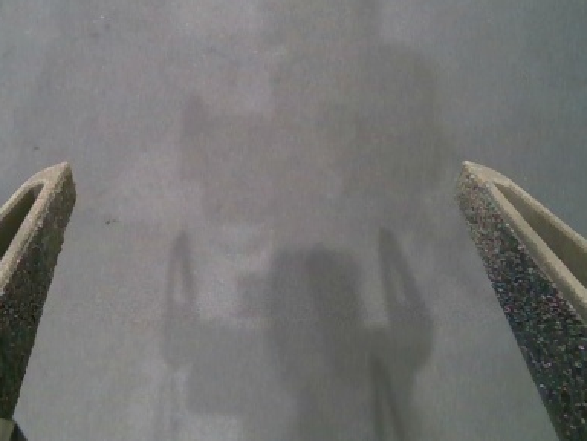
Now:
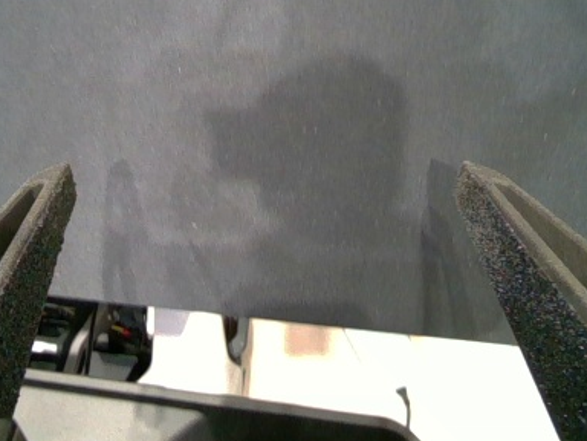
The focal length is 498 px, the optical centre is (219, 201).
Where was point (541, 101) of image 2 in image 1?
[430, 346]
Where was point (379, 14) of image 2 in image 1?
[329, 289]
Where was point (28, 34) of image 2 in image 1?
[114, 288]
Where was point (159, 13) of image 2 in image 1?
[197, 281]
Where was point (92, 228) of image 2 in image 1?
[144, 417]
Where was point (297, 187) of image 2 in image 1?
[281, 395]
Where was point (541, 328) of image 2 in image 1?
on the gripper
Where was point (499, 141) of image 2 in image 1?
[407, 370]
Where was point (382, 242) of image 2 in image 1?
[338, 435]
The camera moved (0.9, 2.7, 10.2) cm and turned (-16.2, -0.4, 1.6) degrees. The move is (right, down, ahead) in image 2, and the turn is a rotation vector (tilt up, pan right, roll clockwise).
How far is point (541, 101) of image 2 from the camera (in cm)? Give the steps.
In image 1: (430, 346)
Lens distortion: small
Without the rotation = (430, 346) rotated by (16.2, 0.4, -1.6) degrees = (428, 196)
Parallax in x = 428 - 541 = -113 px
Pixels from centre = 428 - 219 = 209 px
Depth = (focal length * move right - pixels from centre * move ahead) / parallax = (498 * 0.9 - 209 * 10.2) / (-113) = (448.2 - 2131.8) / (-113) = -1683.6 / (-113) = 14.9 cm
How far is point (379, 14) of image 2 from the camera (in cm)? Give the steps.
In image 1: (329, 289)
Lens distortion: small
Without the rotation = (329, 289) rotated by (16.2, 0.4, -1.6) degrees = (332, 144)
Parallax in y = 144 - 14 = 130 px
Pixels from centre = 144 - 201 = -57 px
Depth = (focal length * move down - pixels from centre * move ahead) / parallax = (498 * 2.7 - (-57) * 10.2) / 130 = (1344.6 - (-581.4)) / 130 = 1926 / 130 = 14.8 cm
